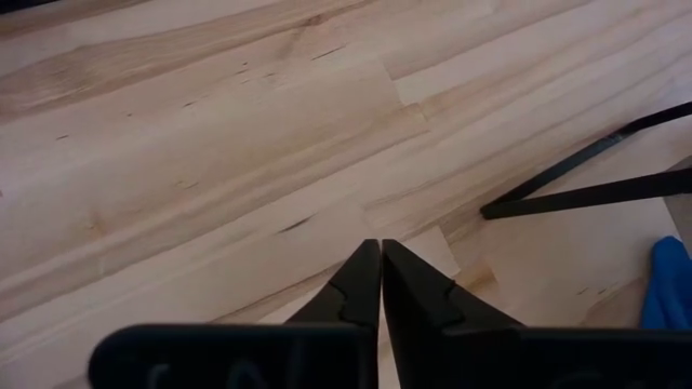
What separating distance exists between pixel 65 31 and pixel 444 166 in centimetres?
28.1

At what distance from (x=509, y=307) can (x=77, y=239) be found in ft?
1.032

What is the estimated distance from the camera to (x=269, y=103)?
254 millimetres

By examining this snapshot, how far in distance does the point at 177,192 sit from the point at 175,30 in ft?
0.375

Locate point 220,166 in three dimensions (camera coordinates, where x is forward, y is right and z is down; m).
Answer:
(0.241, -0.088, -0.022)

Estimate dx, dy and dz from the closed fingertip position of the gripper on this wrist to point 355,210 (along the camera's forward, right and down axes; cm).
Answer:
(15.2, -0.5, -1.0)

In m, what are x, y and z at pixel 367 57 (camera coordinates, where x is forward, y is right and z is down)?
(0.277, 0.015, -0.111)

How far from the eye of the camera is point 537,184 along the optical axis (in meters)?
0.303

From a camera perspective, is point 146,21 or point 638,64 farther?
point 638,64

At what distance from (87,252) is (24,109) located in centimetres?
9.7

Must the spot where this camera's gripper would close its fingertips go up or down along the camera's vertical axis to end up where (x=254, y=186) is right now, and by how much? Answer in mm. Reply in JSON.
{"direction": "up", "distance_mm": 28}

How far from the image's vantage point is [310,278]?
9.77 inches

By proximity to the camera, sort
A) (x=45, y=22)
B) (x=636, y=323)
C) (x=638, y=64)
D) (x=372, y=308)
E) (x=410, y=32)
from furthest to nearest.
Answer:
1. (x=638, y=64)
2. (x=636, y=323)
3. (x=410, y=32)
4. (x=45, y=22)
5. (x=372, y=308)

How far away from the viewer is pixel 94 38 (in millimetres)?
230

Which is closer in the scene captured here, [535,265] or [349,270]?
[349,270]

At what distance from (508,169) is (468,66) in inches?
3.72

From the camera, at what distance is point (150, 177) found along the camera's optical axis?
229 mm

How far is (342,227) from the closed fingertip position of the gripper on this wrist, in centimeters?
14.9

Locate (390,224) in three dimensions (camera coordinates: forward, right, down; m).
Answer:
(0.267, 0.032, 0.020)

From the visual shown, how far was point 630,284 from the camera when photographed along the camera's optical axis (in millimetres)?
317

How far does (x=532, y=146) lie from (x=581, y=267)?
0.377ft

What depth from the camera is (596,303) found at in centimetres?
30.6

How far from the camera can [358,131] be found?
0.882 feet

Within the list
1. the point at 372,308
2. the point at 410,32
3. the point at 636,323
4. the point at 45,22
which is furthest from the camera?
the point at 636,323

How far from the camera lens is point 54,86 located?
221mm

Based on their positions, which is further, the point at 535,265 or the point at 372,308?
the point at 535,265

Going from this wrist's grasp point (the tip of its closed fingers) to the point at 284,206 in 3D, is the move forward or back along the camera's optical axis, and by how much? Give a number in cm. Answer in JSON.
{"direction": "forward", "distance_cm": 13.9}
